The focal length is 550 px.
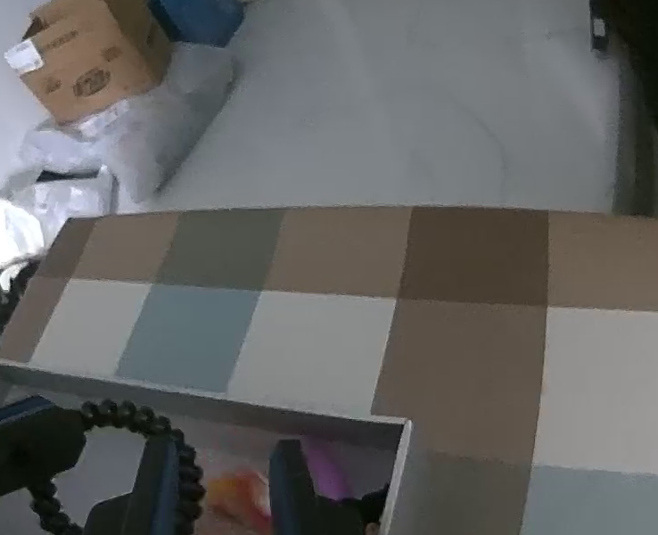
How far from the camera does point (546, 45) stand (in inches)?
37.52

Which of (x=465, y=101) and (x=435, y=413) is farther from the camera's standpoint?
(x=465, y=101)

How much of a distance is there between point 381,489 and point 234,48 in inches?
50.96

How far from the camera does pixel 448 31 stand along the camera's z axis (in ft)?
3.490

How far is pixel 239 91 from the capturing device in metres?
1.148

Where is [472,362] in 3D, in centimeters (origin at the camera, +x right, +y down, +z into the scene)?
(5.5, 3.5, 20.3)

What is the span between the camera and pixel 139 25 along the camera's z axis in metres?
0.976

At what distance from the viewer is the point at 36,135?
1.026 meters

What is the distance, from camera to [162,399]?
0.167 m

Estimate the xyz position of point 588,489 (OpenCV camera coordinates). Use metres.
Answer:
(0.091, 0.071, 0.161)

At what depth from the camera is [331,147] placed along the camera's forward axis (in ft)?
3.137

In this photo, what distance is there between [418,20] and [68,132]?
78.2 centimetres

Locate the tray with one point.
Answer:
(391, 479)

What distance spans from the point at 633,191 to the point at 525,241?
59.9 centimetres

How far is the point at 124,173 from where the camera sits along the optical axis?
3.172ft

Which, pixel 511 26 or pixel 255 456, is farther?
pixel 511 26

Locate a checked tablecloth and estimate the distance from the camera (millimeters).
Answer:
(610, 372), 183 millimeters

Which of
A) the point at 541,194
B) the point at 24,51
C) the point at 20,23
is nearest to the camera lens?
the point at 541,194

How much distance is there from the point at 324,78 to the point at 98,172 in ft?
1.614
